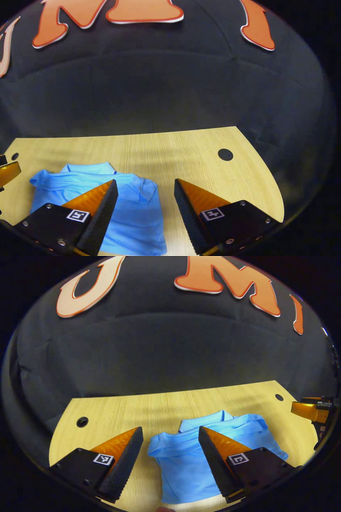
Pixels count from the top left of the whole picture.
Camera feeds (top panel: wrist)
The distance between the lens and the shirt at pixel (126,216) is 18.9 cm.
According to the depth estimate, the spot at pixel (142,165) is 31.8 cm from the camera.
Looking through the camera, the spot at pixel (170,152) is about 36.7 cm away.
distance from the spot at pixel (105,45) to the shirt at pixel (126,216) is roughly 39.6 cm
